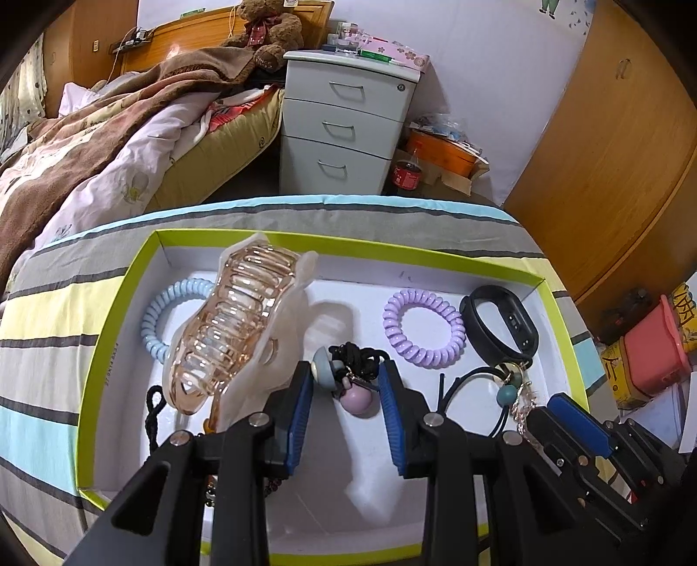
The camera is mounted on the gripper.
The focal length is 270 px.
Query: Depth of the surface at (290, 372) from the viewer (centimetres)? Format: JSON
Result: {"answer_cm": 12.7}
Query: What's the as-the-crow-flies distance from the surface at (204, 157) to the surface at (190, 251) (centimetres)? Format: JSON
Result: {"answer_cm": 55.8}
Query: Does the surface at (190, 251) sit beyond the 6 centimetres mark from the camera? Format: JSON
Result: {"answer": true}
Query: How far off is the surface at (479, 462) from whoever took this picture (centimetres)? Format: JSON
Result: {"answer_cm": 6.2}
